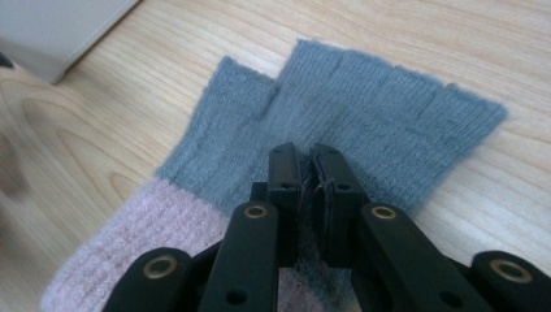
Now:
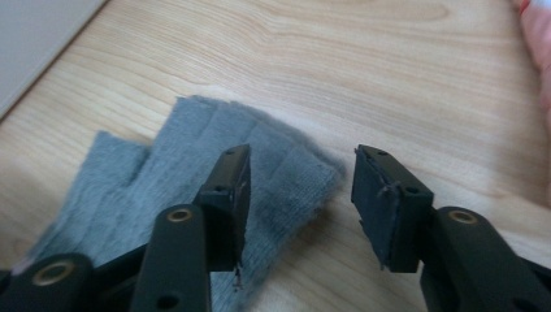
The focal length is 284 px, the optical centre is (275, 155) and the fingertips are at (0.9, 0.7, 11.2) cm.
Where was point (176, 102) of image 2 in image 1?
[296, 44]
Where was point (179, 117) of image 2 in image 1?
[304, 58]
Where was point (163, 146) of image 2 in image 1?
[291, 83]
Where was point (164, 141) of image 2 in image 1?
[291, 78]
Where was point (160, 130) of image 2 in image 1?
[284, 69]
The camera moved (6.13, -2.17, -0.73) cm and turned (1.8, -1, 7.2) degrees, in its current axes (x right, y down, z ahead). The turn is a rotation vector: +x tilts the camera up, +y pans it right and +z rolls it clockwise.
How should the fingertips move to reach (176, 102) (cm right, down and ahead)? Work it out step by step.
Match in image 1: (296, 44)
Lens distortion: small
With the camera's turn undone = (296, 44) rotated by (-1.8, 1, -7.2) degrees = (287, 52)
Shift in x = 287 − 176 = 111 px
Pixels from centre = 287 − 275 = 12 px
Depth = (focal length × move right − pixels from centre × move ahead) ÷ shift = (284 × 6.13 − 12 × (-0.73)) ÷ 111 = (1740.92 − (-8.76)) ÷ 111 = 1749.68 ÷ 111 = 15.8 cm
Right of the camera = (x − centre x) × depth ÷ focal length = (176 − 275) × 15.8 ÷ 284 = -5.5 cm
Down from the camera = (y − centre y) × depth ÷ focal length = (102 − 155) × 15.8 ÷ 284 = -2.9 cm
From the fingertips = (right, down, depth) − fingertips = (-5.5, -2.9, 15.8) − (0.9, 0.7, 11.2) = (-6.4, -3.6, 4.6) cm
Would the fingertips close on that exact spot? no
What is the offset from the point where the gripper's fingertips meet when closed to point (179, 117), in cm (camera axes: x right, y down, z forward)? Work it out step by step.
Match in image 1: (304, 58)
Lens distortion: small
With the camera's turn undone = (304, 58) rotated by (-1.8, 1, -7.2) degrees = (297, 65)
Shift in x = 297 − 179 = 118 px
Pixels from centre = 297 − 275 = 22 px
Depth = (focal length × move right − pixels from centre × move ahead) ÷ shift = (284 × 6.13 − 22 × (-0.73)) ÷ 118 = (1740.92 − (-16.06)) ÷ 118 = 1756.98 ÷ 118 = 14.9 cm
Right of the camera = (x − centre x) × depth ÷ focal length = (179 − 275) × 14.9 ÷ 284 = -5.0 cm
Down from the camera = (y − centre y) × depth ÷ focal length = (117 − 155) × 14.9 ÷ 284 = -2.0 cm
From the fingertips = (right, down, depth) − fingertips = (-5.0, -2.0, 14.9) − (0.9, 0.7, 11.2) = (-5.9, -2.7, 3.7) cm
Would the fingertips close on that exact spot? no
